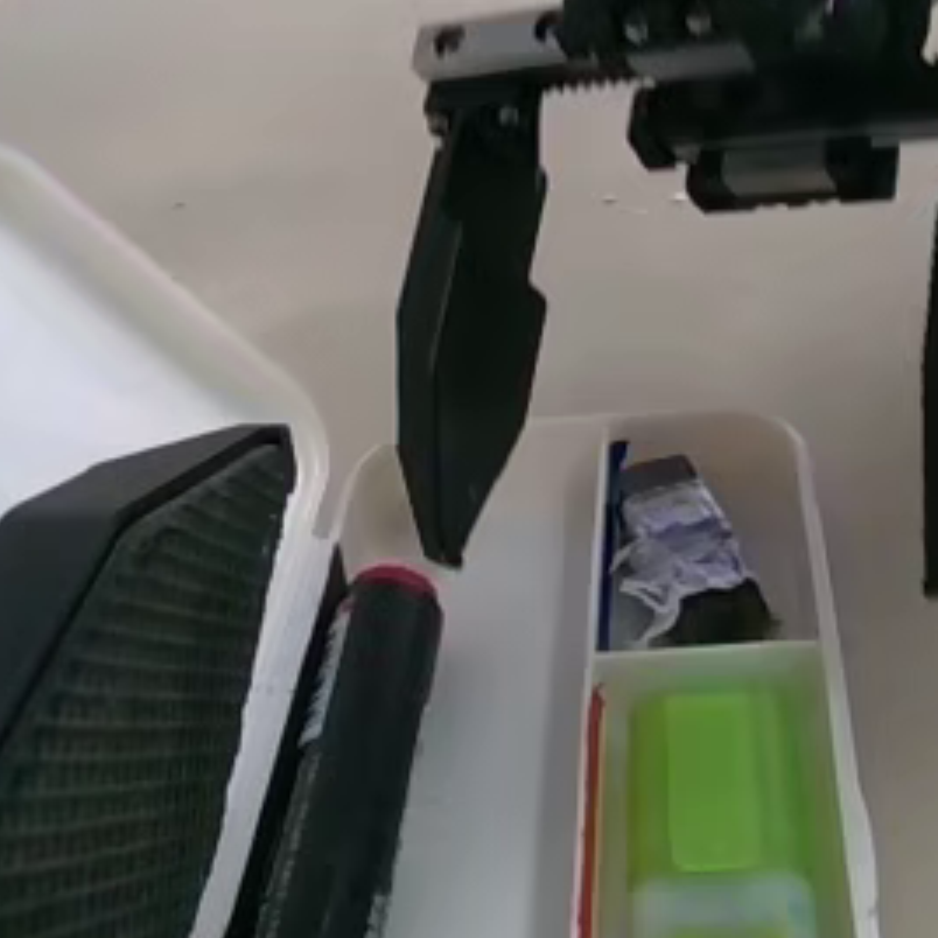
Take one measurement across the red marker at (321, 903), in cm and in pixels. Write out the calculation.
Physical size ≈ 1.6 cm
Edge pixels: (268, 892), (384, 917)
Apparent size = √((384 − 268)² + (917 − 892)²) = 119 px
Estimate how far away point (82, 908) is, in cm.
6.7
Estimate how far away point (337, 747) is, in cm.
20.2
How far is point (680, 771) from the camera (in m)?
0.20
